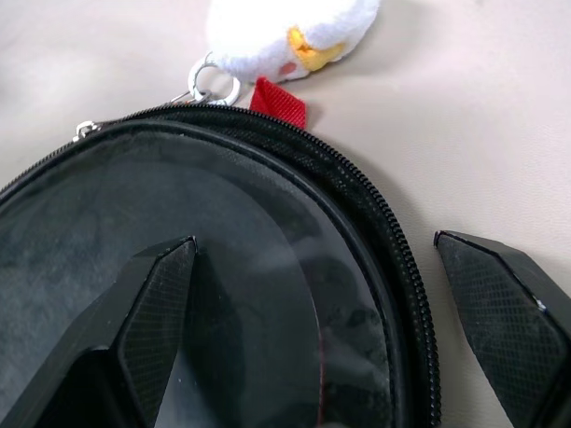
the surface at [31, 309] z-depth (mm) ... 110
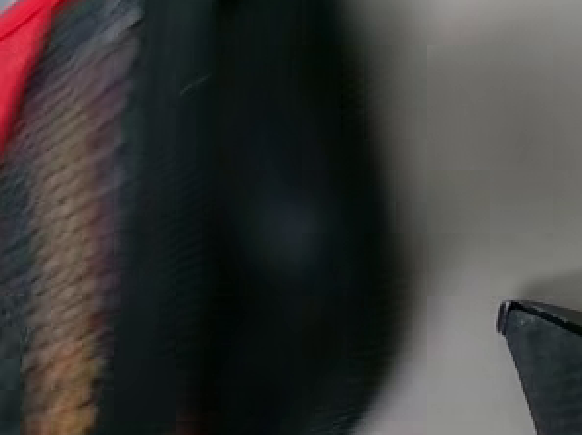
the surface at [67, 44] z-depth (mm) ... 144
